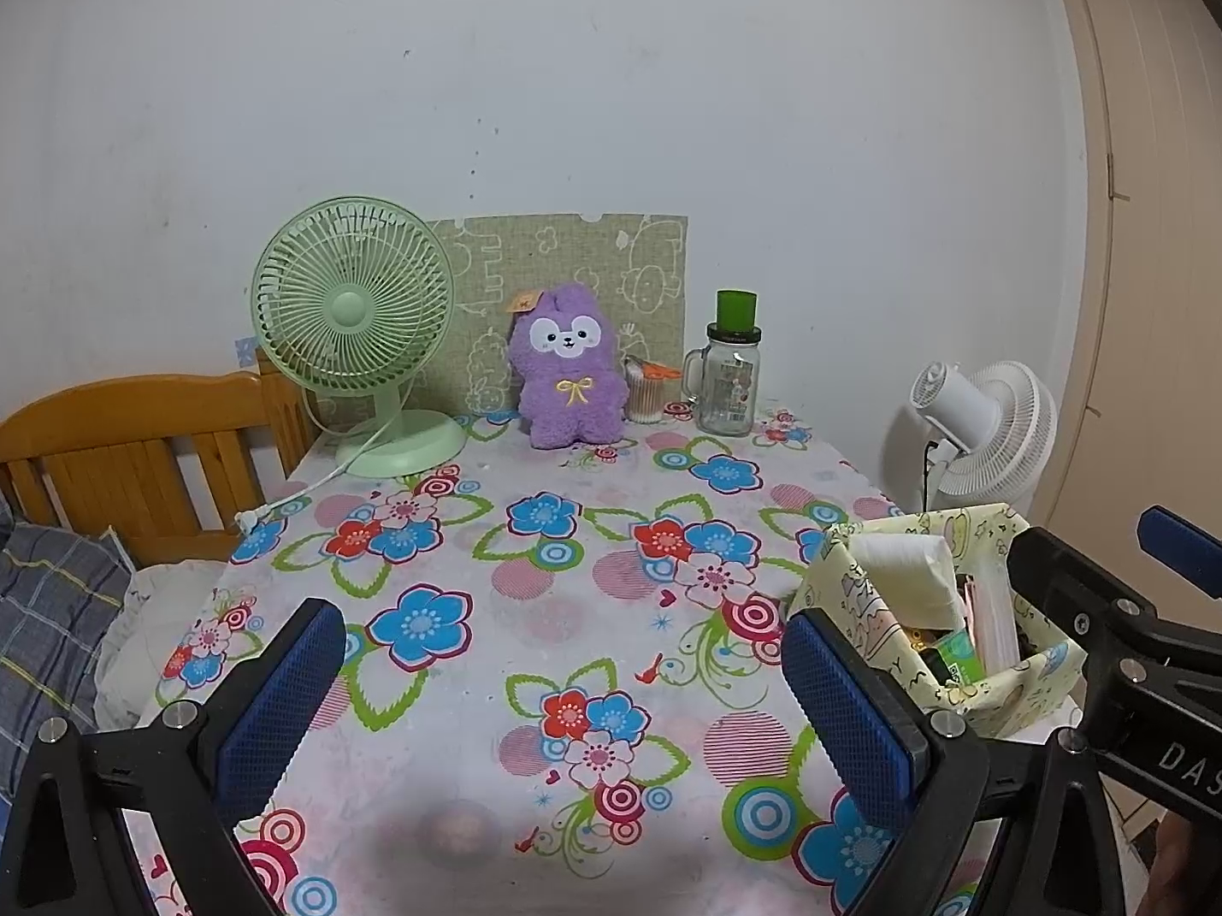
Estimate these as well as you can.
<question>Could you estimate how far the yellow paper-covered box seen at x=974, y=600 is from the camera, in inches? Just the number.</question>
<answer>10.8</answer>
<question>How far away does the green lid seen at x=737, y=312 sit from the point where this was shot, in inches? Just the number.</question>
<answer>24.6</answer>
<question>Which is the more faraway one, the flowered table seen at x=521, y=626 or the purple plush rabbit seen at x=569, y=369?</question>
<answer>purple plush rabbit</answer>
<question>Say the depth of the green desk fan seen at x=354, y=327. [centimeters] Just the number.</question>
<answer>49.1</answer>
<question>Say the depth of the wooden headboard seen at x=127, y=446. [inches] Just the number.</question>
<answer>27.4</answer>
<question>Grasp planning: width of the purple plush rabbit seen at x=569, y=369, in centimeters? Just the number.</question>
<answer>12.7</answer>
